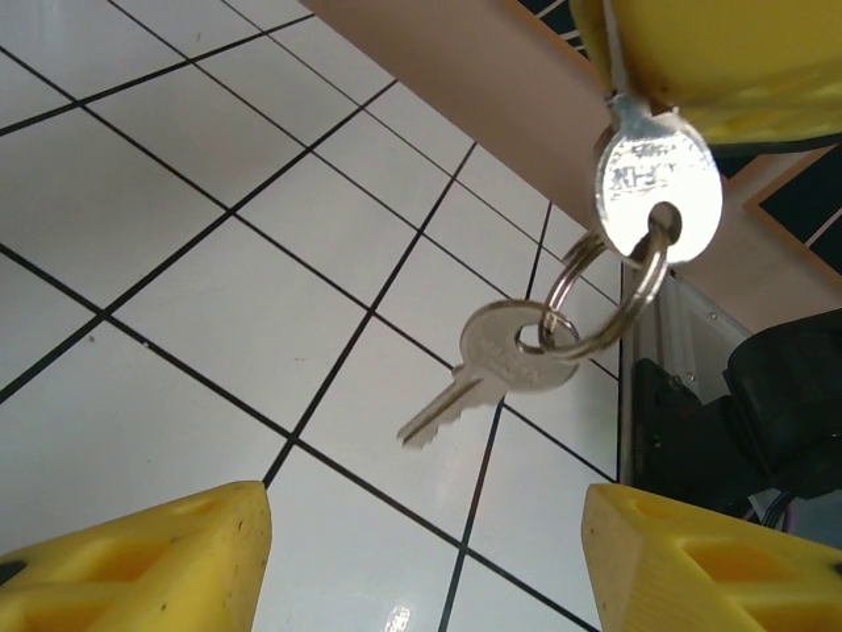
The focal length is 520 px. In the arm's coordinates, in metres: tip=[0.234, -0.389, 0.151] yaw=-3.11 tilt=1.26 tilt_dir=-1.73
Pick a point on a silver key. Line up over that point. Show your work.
Silver key: at (653, 178)
Spot straight below the gripper: below the image
Error right in the image: about -0.010 m
Error up in the image: about 0.012 m
Image right, in the arm's axes = (cos(yaw), sin(yaw)) = (cos(-3.11), sin(-3.11)) = (-1.000, -0.032)
Image up, in the arm's axes = (-sin(yaw), cos(yaw)) = (0.032, -1.000)
Move = error right * image right + error up * image up = -0.010 * (-1.000, -0.032) + 0.012 * (0.032, -1.000) = (0.010, -0.012) m
Goal = tip + move = (0.234, -0.389) + (0.010, -0.012) = (0.244, -0.401) m
Distance to move = sqrt(0.010^2 + (-0.012)^2) = 0.016 m
Lined up already (within 0.02 m)? 0.016 < 0.02, so yes
